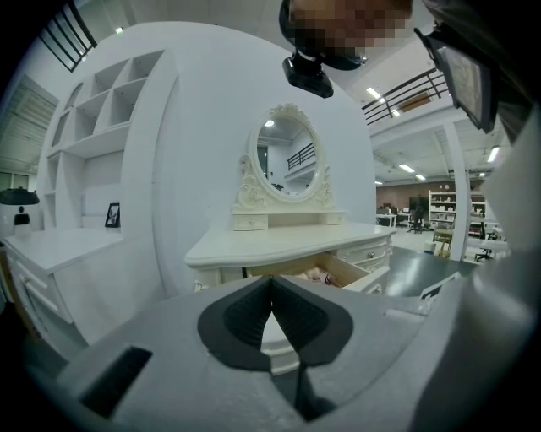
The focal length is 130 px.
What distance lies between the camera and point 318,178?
84.4 cm

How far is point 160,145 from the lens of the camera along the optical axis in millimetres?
560

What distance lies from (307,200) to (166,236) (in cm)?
87.8

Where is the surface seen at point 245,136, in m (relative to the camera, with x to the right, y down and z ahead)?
(-0.146, -0.478, 0.703)

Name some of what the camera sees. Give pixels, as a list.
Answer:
- oval mirror (287,164)

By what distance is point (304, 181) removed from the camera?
2.792 feet

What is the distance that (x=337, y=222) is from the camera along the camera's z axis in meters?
0.737

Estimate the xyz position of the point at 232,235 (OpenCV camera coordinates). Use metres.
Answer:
(-0.147, 0.085, 0.485)

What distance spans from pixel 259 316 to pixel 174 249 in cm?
76.6

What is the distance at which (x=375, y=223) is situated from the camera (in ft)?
3.627

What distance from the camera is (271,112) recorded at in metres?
0.711

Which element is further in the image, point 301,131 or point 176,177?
point 301,131

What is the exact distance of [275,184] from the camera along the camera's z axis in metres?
0.782

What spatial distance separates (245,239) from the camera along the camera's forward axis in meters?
0.439

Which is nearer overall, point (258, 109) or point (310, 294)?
point (310, 294)

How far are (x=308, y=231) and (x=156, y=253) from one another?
2.795 feet

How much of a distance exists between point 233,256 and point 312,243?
0.238 m

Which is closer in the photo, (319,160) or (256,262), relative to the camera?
(256,262)
